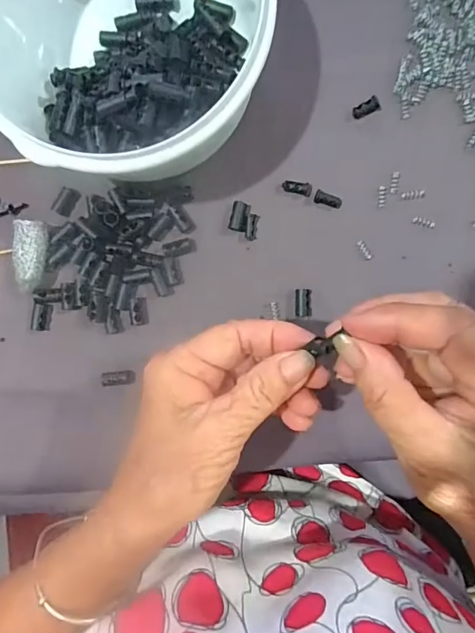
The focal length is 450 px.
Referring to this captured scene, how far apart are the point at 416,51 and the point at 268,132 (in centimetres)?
10.4

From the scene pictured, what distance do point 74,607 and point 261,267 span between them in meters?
0.216

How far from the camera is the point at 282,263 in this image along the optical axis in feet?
0.972

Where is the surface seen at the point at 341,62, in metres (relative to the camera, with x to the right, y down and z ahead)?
(0.066, -0.162, 0.286)

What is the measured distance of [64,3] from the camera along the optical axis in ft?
0.944

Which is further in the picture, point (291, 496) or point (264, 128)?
point (291, 496)

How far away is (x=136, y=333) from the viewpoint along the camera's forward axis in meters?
0.301

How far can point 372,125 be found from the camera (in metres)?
0.286

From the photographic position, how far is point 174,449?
0.202 metres

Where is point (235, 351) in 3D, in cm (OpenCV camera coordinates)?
(-0.1, 1.7, 22.1)

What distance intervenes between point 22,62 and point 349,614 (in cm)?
35.9

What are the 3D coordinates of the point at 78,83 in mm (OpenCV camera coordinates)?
(-96, -142, 272)

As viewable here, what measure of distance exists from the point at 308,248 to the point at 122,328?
134 millimetres

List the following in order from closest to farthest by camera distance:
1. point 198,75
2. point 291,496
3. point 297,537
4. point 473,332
point 473,332, point 198,75, point 297,537, point 291,496

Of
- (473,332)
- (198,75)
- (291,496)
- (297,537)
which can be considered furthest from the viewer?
(291,496)

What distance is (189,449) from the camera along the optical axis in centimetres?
20.1

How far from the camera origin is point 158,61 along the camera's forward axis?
256 mm

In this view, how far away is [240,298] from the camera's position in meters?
0.300

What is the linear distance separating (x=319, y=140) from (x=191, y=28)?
106 millimetres

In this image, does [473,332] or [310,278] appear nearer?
[473,332]

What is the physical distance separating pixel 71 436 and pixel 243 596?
0.496ft

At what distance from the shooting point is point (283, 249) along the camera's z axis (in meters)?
0.296
